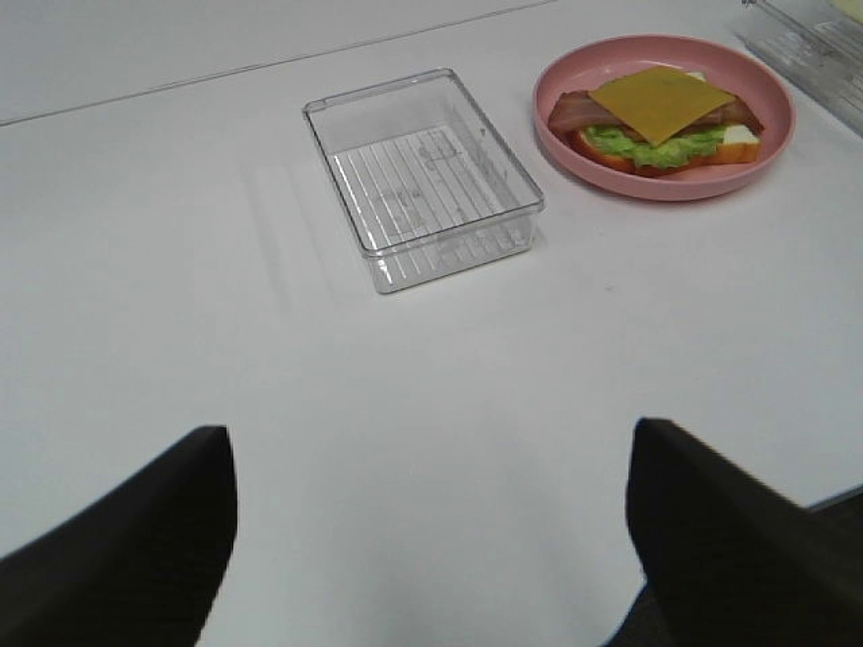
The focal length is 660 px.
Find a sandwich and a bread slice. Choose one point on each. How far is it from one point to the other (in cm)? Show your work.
Sandwich: pixel (657, 121), depth ~ 53.0 cm
Bread slice: pixel (738, 148), depth ~ 52.5 cm
Gap in the image plane ~ 6.5 cm
Depth gap = 53.0 - 52.5 = 0.5 cm
Distance = sqrt(gap in the image plane**2 + depth gap**2) = sqrt(6.5**2 + 0.5**2) = 6.5 cm
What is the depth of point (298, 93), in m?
0.648
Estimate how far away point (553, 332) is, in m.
0.445
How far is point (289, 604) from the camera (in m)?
0.340
